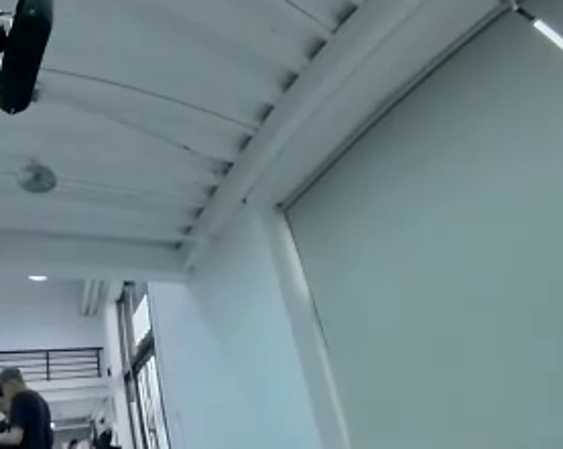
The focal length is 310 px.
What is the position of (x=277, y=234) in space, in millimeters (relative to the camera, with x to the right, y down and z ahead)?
(-25, 61, 1947)

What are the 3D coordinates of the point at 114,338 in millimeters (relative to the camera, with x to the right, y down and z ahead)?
(-3212, 1985, 5102)

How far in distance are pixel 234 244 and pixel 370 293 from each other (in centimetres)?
102.9

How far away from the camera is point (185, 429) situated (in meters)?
2.34

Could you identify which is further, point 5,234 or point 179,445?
point 179,445

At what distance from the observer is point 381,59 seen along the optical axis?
149.3 cm

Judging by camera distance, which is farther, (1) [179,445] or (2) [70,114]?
(1) [179,445]

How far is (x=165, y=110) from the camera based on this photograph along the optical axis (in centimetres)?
169.9

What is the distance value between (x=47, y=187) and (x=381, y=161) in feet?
5.35

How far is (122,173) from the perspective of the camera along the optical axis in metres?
1.92

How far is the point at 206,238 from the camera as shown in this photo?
2356 mm

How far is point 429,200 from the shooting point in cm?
133.8

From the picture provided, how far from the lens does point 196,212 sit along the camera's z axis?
2.41 m

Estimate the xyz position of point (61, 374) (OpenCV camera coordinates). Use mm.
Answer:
(-4422, 2654, 4740)

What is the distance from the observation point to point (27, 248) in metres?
1.91

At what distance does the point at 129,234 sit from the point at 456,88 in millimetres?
2345

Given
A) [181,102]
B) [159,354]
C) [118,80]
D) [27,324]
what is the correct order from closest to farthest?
[118,80]
[181,102]
[159,354]
[27,324]

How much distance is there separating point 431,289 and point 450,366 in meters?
0.33

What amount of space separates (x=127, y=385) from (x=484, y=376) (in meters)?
5.75

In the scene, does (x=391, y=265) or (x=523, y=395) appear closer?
(x=523, y=395)

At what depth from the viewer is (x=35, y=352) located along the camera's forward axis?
4.73 meters

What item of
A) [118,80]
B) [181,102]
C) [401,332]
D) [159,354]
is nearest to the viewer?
[401,332]

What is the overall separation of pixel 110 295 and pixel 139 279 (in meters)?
3.96
